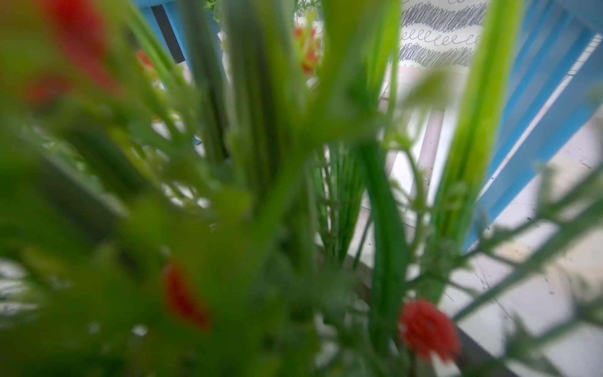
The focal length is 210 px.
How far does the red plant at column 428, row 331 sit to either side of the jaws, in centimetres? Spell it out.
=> Five centimetres to the right.
